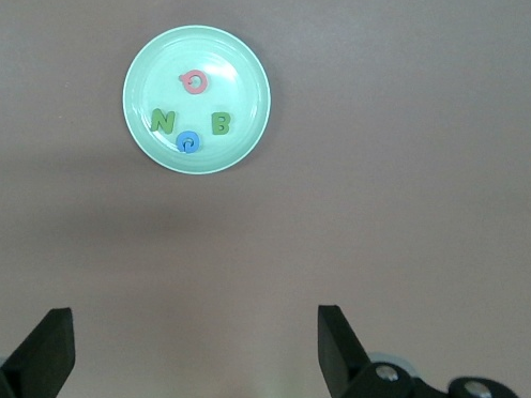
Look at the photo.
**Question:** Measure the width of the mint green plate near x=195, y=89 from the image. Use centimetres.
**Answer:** The mint green plate near x=195, y=89: about 19.8cm.

